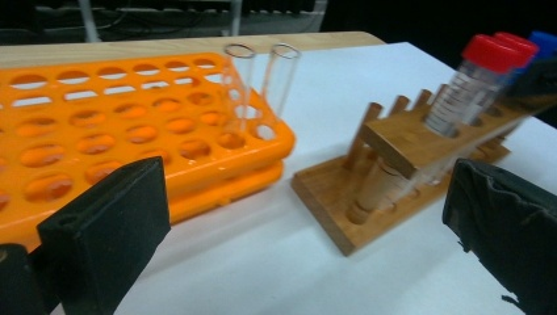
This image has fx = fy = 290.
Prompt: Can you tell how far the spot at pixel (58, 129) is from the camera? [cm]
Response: 15.0cm

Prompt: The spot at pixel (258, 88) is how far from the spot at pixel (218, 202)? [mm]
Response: 170mm

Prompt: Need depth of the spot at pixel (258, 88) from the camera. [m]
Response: 0.310m

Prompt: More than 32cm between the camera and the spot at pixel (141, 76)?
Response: no

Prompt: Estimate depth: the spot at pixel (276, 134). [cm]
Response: 18.4cm

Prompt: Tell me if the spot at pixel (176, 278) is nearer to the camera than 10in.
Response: yes

